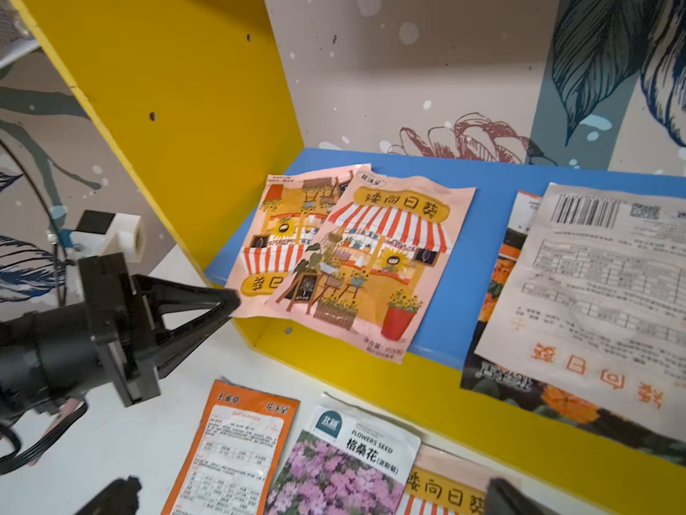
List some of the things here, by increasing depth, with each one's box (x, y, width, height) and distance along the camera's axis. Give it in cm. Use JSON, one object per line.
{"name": "pink seed packet", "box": [266, 171, 209, 192], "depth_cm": 29.6}
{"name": "pink seed packet", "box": [226, 164, 144, 154], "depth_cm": 36.0}

